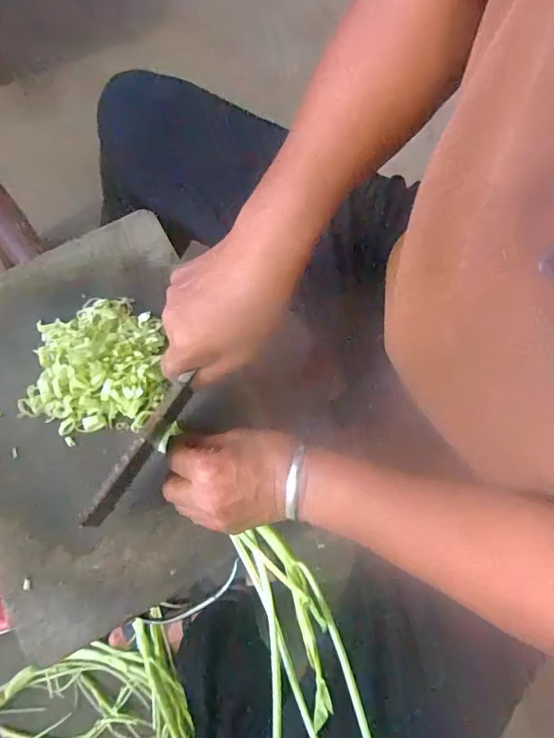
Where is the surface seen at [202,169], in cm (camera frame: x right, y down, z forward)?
(-8.4, -21.9, 49.7)

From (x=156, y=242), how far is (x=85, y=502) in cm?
27.1

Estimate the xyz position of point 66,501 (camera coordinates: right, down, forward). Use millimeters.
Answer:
(-190, 119, 387)

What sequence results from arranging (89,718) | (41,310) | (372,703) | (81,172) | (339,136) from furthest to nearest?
(81,172), (89,718), (41,310), (372,703), (339,136)

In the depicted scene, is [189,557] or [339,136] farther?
[189,557]

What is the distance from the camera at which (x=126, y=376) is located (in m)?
0.403

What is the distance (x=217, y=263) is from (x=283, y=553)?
0.760 feet

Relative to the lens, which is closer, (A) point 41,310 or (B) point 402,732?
(B) point 402,732

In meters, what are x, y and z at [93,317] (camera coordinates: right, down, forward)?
(-0.178, -0.050, 0.423)

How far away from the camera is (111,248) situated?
46.0 centimetres

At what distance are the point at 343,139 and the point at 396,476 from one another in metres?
0.219

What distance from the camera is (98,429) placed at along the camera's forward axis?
1.331 feet

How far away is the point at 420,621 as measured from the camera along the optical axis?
1.339 feet

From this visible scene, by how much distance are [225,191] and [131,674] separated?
2.191 feet

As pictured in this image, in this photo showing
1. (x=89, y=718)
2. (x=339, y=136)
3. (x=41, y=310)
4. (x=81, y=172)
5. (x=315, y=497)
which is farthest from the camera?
(x=81, y=172)

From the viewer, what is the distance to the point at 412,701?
36.5 centimetres

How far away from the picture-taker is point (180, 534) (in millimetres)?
387

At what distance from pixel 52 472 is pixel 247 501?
7.65 inches

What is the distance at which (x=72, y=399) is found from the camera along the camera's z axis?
0.398 m

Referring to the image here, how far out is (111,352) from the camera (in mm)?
413

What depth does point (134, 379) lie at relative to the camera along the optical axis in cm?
40.5

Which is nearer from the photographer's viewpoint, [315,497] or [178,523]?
[315,497]

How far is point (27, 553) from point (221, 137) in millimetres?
447
